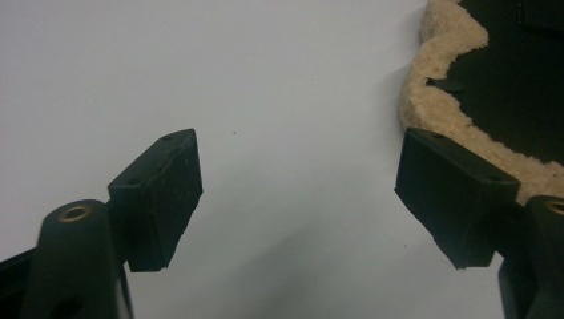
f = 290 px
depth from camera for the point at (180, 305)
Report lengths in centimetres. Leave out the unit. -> 12.2
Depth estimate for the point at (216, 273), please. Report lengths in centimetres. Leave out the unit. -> 12.9
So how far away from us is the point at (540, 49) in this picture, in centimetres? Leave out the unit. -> 17.5
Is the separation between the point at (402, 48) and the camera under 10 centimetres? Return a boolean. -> false
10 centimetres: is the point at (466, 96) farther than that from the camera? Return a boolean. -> true
